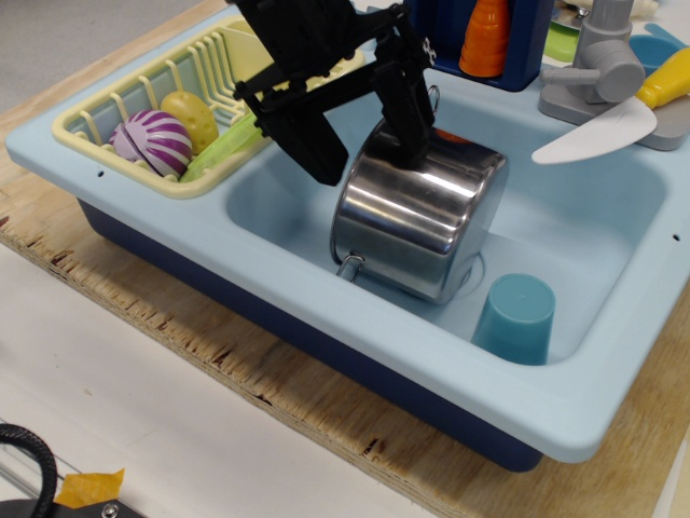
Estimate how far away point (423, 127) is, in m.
0.31
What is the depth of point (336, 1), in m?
0.31
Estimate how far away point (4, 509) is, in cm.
26.5
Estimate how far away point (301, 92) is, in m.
0.34
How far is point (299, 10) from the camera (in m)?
0.28
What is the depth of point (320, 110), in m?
0.33
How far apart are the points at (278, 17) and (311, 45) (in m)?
0.02
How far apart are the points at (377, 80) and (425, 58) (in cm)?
2.3
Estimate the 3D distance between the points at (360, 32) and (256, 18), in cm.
4.7
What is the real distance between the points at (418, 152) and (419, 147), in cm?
0.4
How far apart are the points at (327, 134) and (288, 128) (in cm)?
3.2
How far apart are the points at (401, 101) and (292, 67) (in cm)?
5.4
